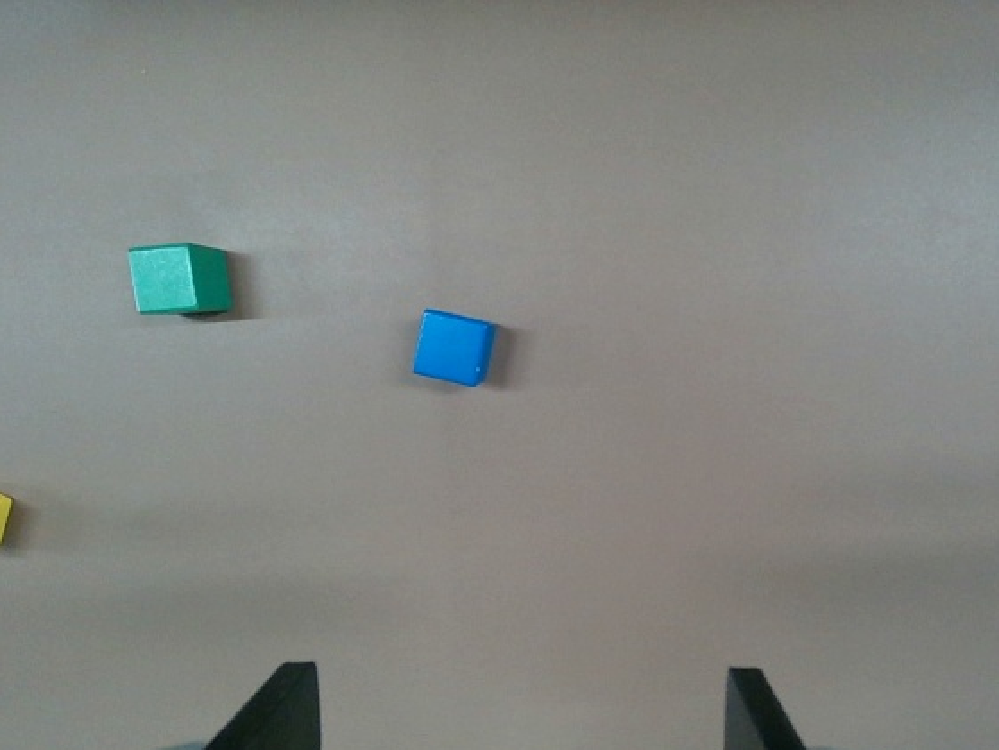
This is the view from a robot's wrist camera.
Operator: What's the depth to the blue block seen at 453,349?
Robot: 518 millimeters from the camera.
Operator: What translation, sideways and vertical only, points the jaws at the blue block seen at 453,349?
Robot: Needs 77 millimeters left and 80 millimeters up to point at the blue block seen at 453,349.
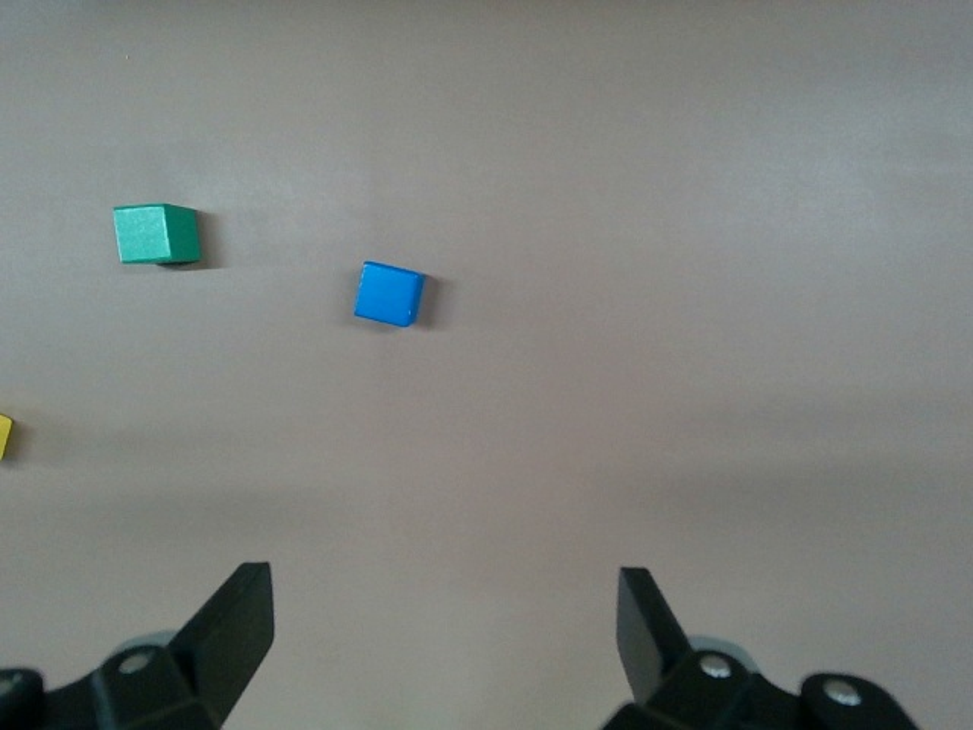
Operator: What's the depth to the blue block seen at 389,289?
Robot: 517 millimeters from the camera.
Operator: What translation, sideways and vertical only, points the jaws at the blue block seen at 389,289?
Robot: Needs 74 millimeters left and 86 millimeters up to point at the blue block seen at 389,289.
